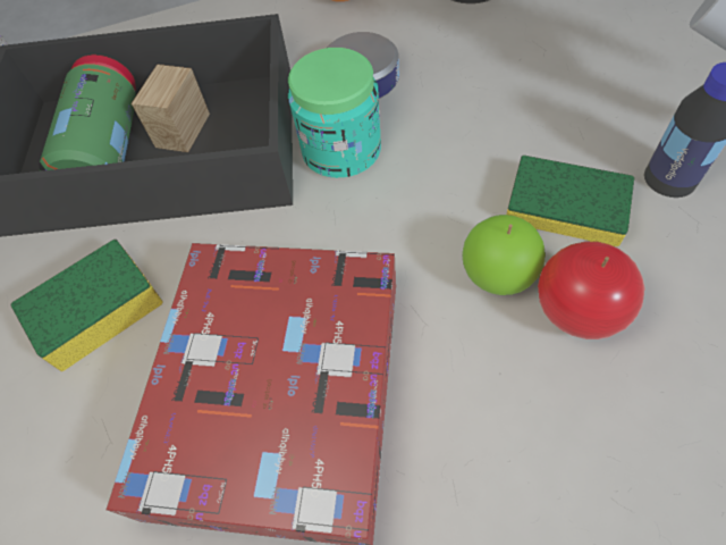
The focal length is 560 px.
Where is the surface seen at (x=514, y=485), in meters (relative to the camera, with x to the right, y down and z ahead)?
(0.108, 0.152, 0.398)

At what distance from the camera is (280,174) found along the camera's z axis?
50.8 centimetres

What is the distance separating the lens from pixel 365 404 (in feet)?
1.246

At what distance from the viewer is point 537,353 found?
448mm

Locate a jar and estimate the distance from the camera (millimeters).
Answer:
[91, 116], 535 millimeters

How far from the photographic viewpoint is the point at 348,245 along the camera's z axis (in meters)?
0.517

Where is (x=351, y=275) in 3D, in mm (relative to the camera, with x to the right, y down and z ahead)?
(-9, 2, 435)

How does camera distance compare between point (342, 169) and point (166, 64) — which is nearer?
point (342, 169)

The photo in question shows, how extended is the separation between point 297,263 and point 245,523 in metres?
0.192

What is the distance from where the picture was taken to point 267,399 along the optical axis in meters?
0.387

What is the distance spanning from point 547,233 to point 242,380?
301mm

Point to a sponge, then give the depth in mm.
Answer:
(572, 200), 495 mm

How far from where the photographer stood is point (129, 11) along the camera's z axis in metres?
1.907

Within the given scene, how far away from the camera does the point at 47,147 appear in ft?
1.696

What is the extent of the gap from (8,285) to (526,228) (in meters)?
0.472

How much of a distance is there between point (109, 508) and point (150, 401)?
0.233ft

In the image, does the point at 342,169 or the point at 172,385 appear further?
the point at 342,169

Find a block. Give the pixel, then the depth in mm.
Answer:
(171, 108), 548 mm

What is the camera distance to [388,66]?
23.34 inches

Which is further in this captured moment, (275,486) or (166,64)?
(166,64)
